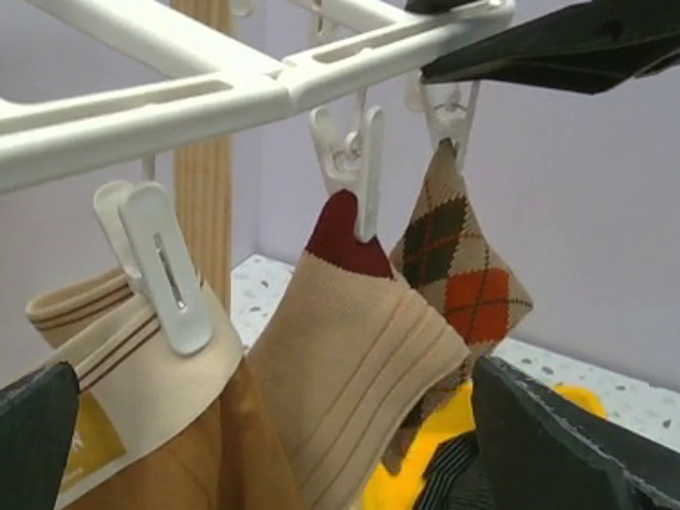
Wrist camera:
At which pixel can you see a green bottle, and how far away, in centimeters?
No green bottle visible
Along the viewing direction, how far away is the ribbed sock? Report lengths in centimeters. Leave out the unit.
27.8
Does this frame include the argyle sock? Yes or no?
Yes
Checking: how far is pixel [468, 464] from pixel [148, 433]? Report lengths in centimeters. Leave out the unit.
50.9
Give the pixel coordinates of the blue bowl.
Blue bowl not found
